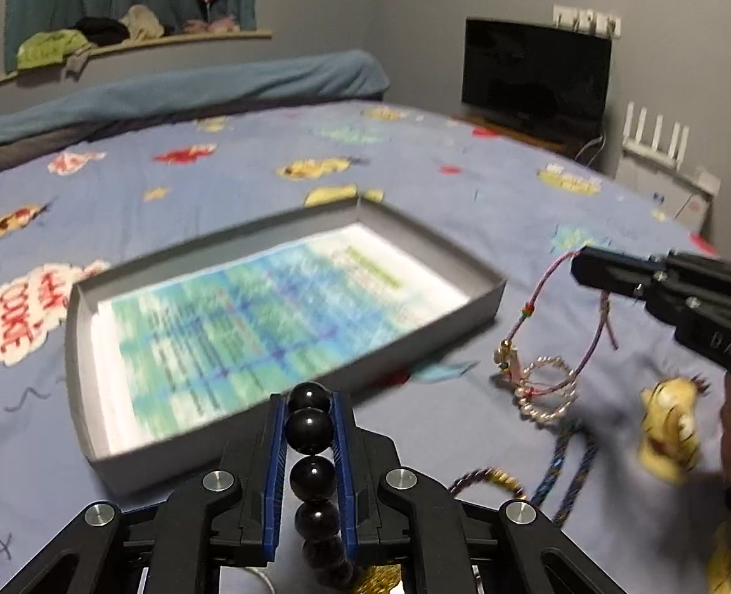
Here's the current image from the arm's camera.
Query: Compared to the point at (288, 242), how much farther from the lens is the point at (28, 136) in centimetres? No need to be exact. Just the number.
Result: 30
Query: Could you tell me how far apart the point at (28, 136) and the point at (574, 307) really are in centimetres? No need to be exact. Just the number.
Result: 120
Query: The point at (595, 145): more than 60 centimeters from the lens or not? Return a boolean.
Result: True
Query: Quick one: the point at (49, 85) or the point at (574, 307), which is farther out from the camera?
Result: point at (49, 85)
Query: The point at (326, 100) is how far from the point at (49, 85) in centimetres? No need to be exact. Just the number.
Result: 158
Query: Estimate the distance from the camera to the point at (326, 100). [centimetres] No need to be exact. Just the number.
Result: 116
